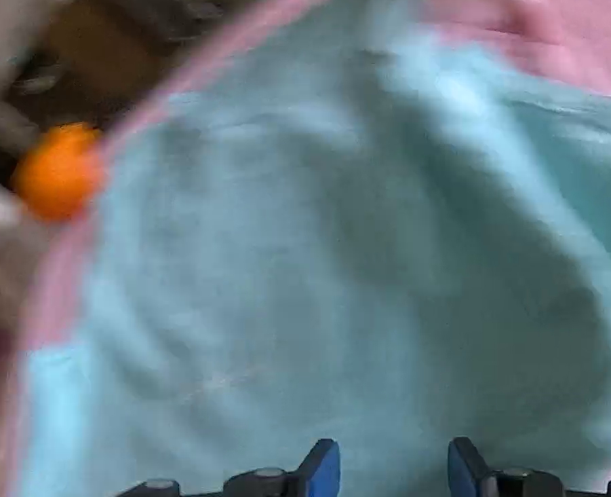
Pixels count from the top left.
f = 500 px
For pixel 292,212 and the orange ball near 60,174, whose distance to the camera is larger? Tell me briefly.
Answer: The orange ball near 60,174, I'd say.
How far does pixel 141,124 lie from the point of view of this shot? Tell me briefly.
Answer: Somewhere near 555 millimetres.
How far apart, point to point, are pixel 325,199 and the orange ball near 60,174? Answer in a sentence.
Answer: It comes to 421 millimetres.
